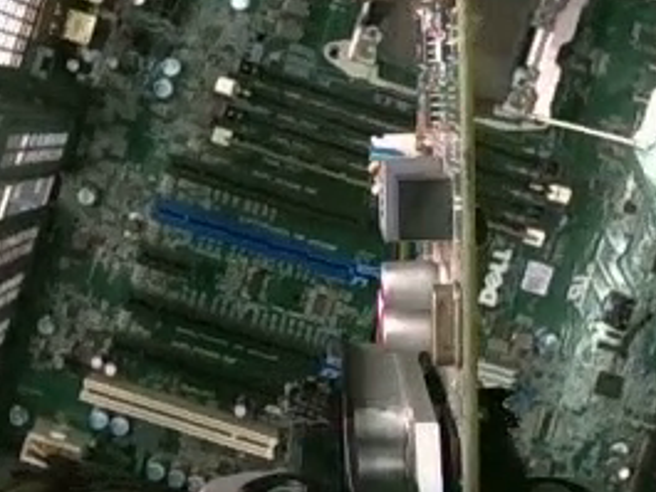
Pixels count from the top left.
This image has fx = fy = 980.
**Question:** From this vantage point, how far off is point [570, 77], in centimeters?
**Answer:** The distance between the lens and point [570, 77] is 41.7 cm.

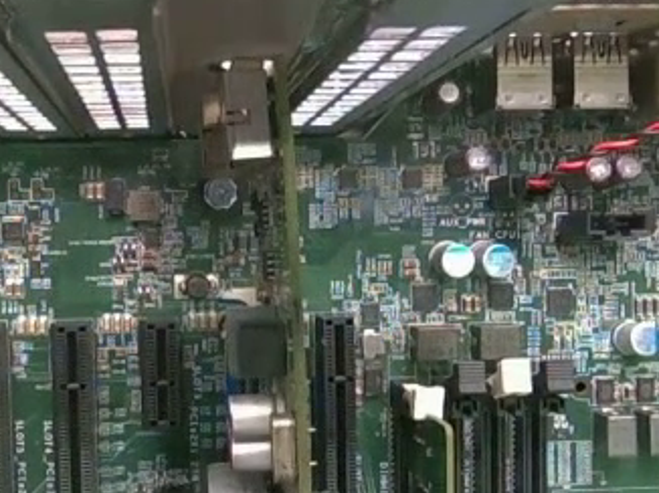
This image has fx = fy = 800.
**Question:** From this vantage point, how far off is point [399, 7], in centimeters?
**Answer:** The distance between the lens and point [399, 7] is 9.3 cm.

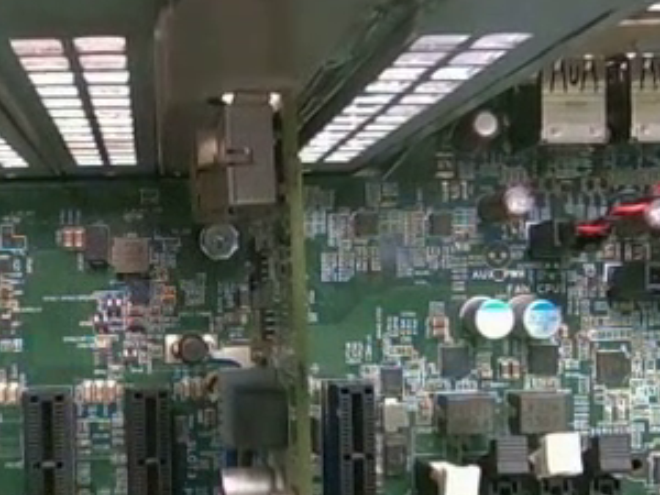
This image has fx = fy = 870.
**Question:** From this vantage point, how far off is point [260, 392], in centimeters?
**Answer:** The distance between the lens and point [260, 392] is 11.9 cm.

